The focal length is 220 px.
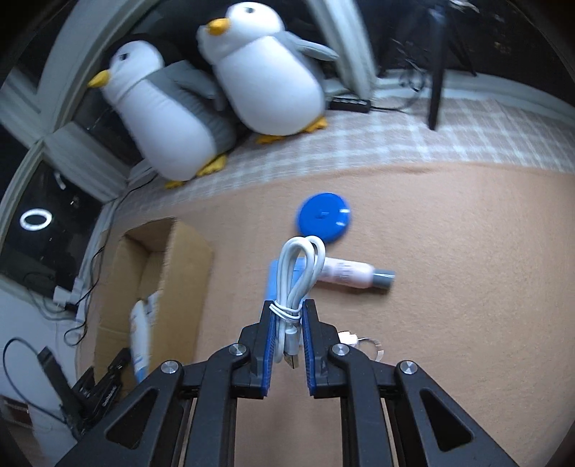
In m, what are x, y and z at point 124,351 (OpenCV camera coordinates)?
(-0.245, 0.152, 0.240)

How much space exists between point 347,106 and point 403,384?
1.066 ft

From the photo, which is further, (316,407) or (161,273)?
(161,273)

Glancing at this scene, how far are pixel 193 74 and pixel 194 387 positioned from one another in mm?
343

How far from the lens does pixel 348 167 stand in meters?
0.222

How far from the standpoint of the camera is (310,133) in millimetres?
273

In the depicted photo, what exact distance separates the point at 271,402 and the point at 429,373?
0.131 metres

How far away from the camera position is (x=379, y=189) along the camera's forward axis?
19.7 cm

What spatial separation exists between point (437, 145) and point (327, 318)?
222 millimetres

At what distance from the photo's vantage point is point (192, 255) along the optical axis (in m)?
0.212

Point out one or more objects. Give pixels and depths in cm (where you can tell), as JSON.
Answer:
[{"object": "coiled white USB cable", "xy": [298, 266]}, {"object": "key ring", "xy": [363, 341]}, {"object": "blue round disc", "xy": [323, 217], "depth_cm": 19.6}, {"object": "pink tube", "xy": [350, 275], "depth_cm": 15.9}, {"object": "box", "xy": [180, 259], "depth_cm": 19.6}]

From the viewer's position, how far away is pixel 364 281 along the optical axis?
0.156 meters

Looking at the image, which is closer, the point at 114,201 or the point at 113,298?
the point at 113,298

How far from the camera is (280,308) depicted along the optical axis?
11.3 cm

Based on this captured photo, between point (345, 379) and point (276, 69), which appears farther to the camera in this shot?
point (276, 69)

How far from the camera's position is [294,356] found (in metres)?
0.112

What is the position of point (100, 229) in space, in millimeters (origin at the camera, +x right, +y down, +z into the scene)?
(-589, -65, 506)

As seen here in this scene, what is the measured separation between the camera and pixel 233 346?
8.0cm
